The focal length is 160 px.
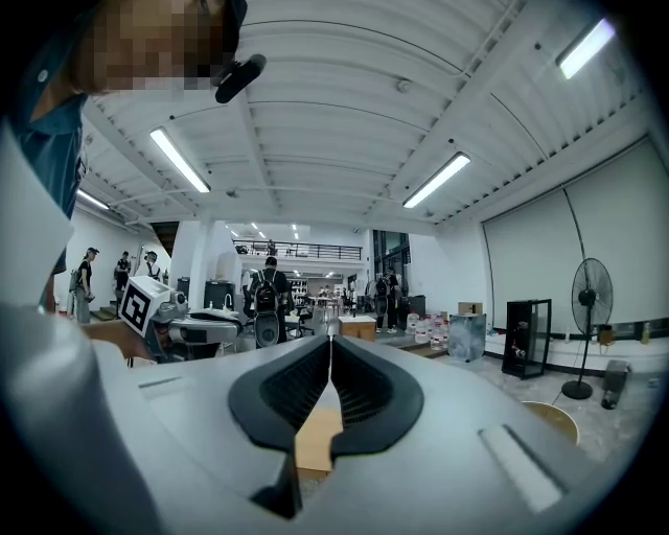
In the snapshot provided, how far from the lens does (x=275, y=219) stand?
10.346 feet

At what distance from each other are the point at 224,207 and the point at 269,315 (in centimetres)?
254.3

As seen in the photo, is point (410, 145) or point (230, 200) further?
point (230, 200)

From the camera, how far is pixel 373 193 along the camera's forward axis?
2.606 m

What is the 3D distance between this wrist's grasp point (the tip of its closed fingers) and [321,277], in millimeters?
6010

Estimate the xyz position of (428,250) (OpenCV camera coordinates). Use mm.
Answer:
(2662, -347, 4109)

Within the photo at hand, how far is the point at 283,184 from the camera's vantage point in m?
2.372

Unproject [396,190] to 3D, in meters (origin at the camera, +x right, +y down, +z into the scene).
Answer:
(0.991, -1.140, 2.294)

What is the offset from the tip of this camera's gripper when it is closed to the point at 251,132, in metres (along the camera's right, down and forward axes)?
(-0.863, -1.426, 1.168)

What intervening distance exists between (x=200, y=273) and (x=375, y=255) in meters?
5.383

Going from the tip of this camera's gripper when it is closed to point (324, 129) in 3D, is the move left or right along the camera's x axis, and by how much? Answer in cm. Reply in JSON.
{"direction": "left", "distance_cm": 9.5}

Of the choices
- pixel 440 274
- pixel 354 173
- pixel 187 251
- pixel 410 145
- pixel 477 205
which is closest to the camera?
pixel 410 145

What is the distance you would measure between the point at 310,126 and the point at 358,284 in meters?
5.383

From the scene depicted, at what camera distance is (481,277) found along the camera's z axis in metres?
2.465

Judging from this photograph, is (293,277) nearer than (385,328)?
No

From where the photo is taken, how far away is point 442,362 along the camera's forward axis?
2210mm

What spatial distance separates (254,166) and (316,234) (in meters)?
4.182

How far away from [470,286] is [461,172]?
2.269 meters

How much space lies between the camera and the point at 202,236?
2.712 m

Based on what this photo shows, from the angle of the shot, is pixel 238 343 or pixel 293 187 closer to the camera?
pixel 293 187

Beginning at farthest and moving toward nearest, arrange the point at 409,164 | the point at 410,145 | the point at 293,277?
the point at 293,277, the point at 409,164, the point at 410,145

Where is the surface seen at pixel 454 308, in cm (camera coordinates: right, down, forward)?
(276.7, 106.9, 307.1)

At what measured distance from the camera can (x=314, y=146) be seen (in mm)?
1653

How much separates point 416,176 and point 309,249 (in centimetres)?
452.7

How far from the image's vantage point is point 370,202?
286.6 cm

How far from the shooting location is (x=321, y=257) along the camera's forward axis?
19.420ft

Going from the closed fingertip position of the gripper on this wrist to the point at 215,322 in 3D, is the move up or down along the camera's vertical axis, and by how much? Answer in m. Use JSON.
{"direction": "down", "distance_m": 0.044}
